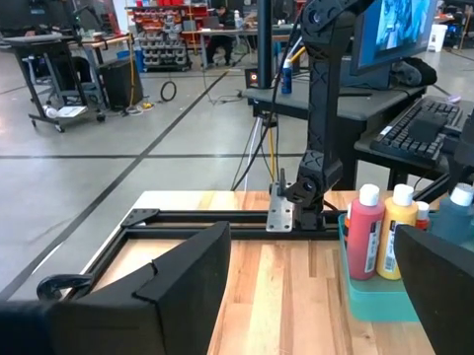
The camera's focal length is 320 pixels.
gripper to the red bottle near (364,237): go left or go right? Right for the red bottle near (364,237).
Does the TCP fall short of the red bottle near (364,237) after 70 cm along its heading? No.
